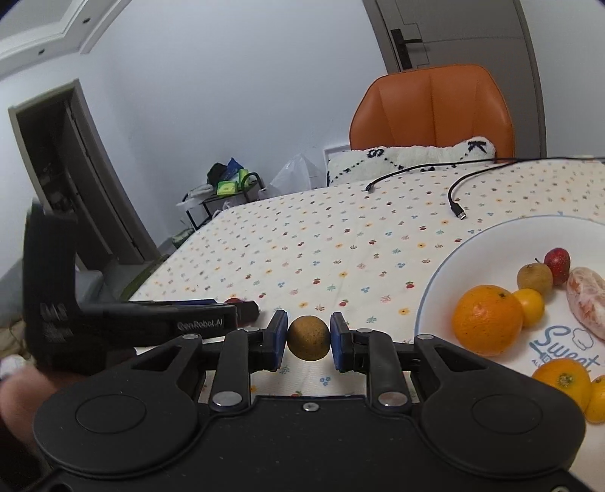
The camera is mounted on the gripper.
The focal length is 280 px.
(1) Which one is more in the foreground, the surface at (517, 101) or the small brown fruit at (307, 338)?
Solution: The small brown fruit at (307, 338)
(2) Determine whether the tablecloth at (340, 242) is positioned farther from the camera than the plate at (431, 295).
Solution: Yes
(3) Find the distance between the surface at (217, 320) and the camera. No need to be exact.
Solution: 16 centimetres
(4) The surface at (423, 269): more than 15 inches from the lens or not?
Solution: No
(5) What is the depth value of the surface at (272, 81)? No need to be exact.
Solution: 146 centimetres
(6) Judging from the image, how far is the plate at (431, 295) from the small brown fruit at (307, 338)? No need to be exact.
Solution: 8 centimetres
